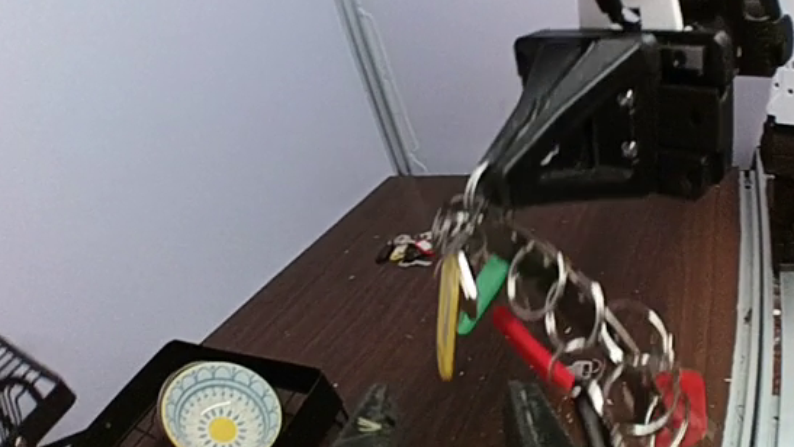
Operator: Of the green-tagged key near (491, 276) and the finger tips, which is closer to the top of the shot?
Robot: the green-tagged key near (491, 276)
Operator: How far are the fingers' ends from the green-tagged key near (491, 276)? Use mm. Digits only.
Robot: 53
